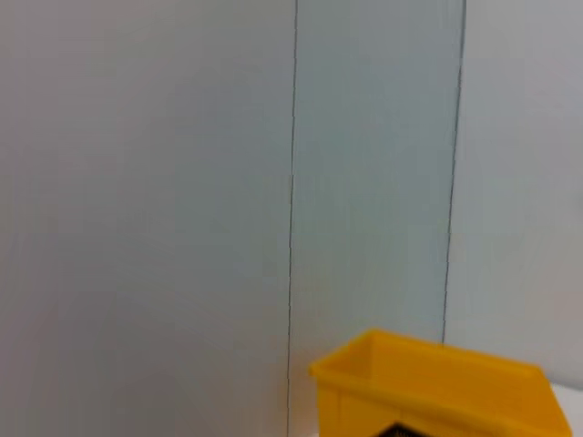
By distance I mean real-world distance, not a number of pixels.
point [85, 173] / point [523, 57] distance: 670 mm
the yellow trash can near [437, 387] depth from viewpoint: 606 mm
measured distance the yellow trash can near [437, 387] to point [238, 88]: 380 mm
point [238, 88] camera depth: 498 mm
depth to point [523, 57]: 809 mm
point [188, 334] camera depth: 483 mm
measured depth of point [82, 401]: 411 mm
point [103, 78] depth (from camera): 396 mm
